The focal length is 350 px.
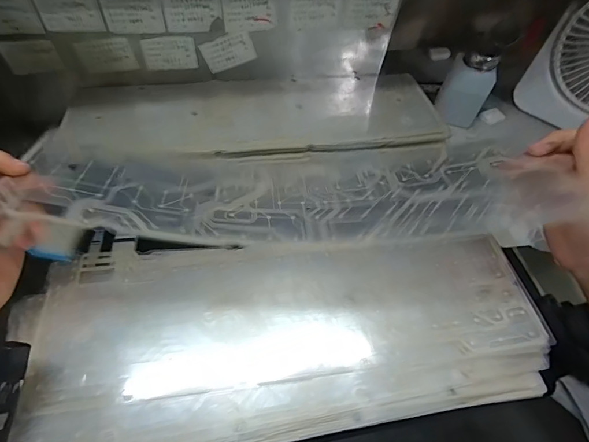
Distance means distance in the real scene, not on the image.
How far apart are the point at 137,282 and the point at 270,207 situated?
0.479ft

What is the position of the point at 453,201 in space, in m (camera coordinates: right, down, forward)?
(0.124, -0.015, 0.283)

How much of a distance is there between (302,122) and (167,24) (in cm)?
18.2

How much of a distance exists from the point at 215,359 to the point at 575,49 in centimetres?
57.7

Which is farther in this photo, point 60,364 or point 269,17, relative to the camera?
point 269,17

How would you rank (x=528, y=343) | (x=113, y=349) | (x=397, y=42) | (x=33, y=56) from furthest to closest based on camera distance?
(x=397, y=42)
(x=33, y=56)
(x=528, y=343)
(x=113, y=349)

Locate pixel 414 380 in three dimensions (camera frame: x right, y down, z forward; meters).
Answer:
(0.097, 0.131, 0.296)

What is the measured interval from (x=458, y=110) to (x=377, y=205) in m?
0.304

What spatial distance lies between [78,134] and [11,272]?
0.162 metres

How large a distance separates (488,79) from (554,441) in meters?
0.397

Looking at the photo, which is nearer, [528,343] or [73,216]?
[73,216]

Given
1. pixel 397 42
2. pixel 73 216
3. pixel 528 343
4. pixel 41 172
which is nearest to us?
pixel 73 216

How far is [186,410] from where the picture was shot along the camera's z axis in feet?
0.861

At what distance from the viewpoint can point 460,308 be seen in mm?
332

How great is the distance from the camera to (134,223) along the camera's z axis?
0.237 metres

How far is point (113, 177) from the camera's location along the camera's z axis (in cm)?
26.8

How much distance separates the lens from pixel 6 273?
262mm

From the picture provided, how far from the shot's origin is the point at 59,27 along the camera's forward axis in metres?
0.367

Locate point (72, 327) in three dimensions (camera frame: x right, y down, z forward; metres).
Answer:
(-0.186, 0.089, 0.287)

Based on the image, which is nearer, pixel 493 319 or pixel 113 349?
pixel 113 349

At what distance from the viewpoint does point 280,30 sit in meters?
0.407

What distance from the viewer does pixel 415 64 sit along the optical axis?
0.622m

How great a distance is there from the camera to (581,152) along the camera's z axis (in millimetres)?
285
